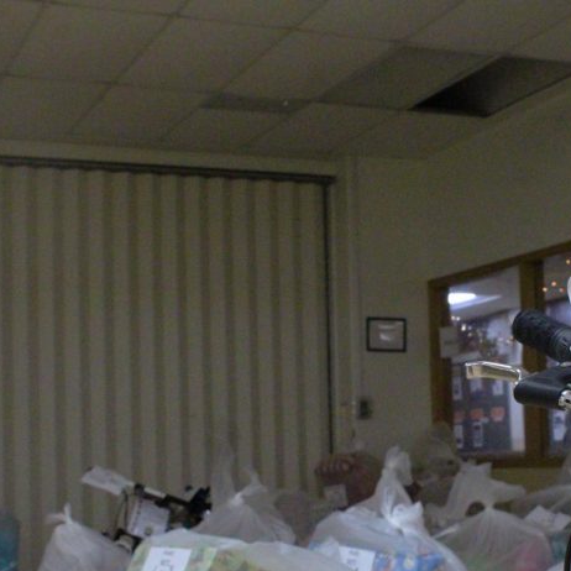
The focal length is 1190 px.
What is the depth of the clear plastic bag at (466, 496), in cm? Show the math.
Endpoints: (429, 526), (523, 487)
Physical span ≈ 35.7 cm
Span in pixels = √((523 - 429)² + (526 - 487)²) = 102 px
Distance = focal length · physical span / span in pixels = 1190 · 35.7 / 102 = 416.5 cm
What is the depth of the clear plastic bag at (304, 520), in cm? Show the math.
Endpoints: (275, 505), (342, 505)
Physical span ≈ 32.2 cm
Span in pixels = 342 - 275 = 67 px
Distance = focal length · physical span / span in pixels = 1190 · 32.2 / 67 = 571.9 cm
